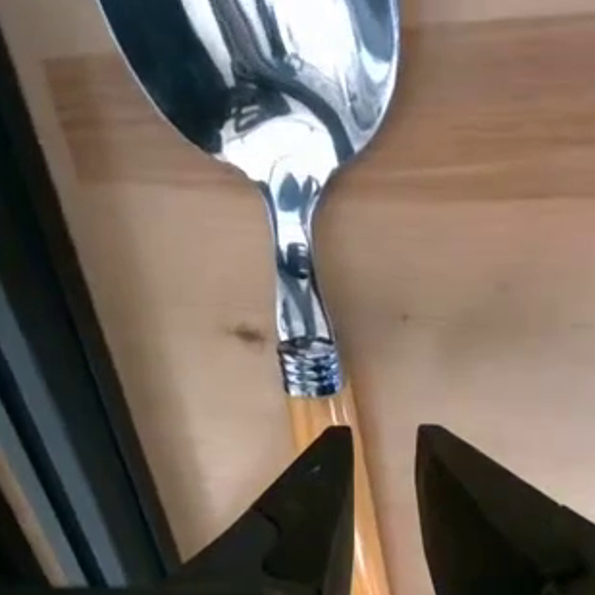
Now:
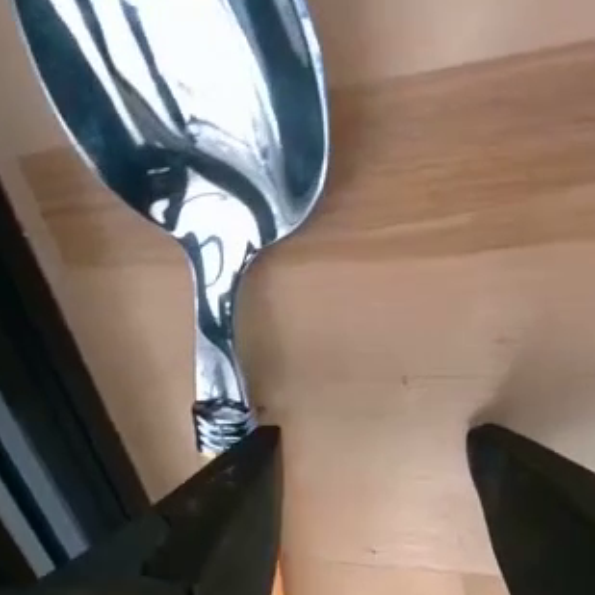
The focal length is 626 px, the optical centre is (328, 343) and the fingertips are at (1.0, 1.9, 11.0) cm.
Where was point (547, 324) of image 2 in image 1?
[546, 275]
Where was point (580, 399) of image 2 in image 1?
[567, 349]
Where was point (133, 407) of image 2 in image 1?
[126, 327]
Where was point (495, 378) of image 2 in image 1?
[492, 323]
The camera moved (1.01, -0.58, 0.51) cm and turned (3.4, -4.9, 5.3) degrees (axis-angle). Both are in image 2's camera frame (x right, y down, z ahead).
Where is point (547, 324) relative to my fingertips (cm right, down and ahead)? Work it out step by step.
In image 1: (546, 275)
Lens distortion: small
With the camera's turn undone = (546, 275) rotated by (-3.4, 4.9, -5.3) degrees = (601, 288)
Disparity in x = 601 - 547 = 54 px
Pixels from centre = 601 - 328 = 273 px
Depth = (focal length × move right - pixels from centre × move ahead) / disparity = (626 × 1.01 - 273 × 0.51) / 54 = (632.26 - 139.23) / 54 = 493.03 / 54 = 9.1 cm
Right of the camera = (x - centre x) × depth / focal length = (547 - 328) × 9.1 / 626 = 3.2 cm
Down from the camera = (y - centre y) × depth / focal length = (324 - 343) × 9.1 / 626 = -0.3 cm
From the fingertips = (right, down, depth) - fingertips = (3.2, -0.3, 9.1) - (1.0, 1.9, 11.0) = (2.2, -2.2, -1.9) cm
If I closed now, would that point be between the fingertips? no
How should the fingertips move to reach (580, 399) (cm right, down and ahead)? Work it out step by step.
In image 1: (567, 349)
Lens distortion: small
With the camera's turn undone = (567, 349) rotated by (-3.4, 4.9, -5.3) degrees = (632, 362)
Disparity in x = 632 - 580 = 52 px
Pixels from centre = 632 - 328 = 304 px
Depth = (focal length × move right - pixels from centre × move ahead) / disparity = (626 × 1.01 - 304 × 0.51) / 52 = (632.26 - 155.04) / 52 = 477.22 / 52 = 9.2 cm
Right of the camera = (x - centre x) × depth / focal length = (580 - 328) × 9.2 / 626 = 3.7 cm
Down from the camera = (y - centre y) × depth / focal length = (399 - 343) × 9.2 / 626 = 0.8 cm
From the fingertips = (right, down, depth) - fingertips = (3.7, 0.8, 9.2) - (1.0, 1.9, 11.0) = (2.7, -1.1, -1.8) cm
If I closed now, would that point be between the fingertips? maybe
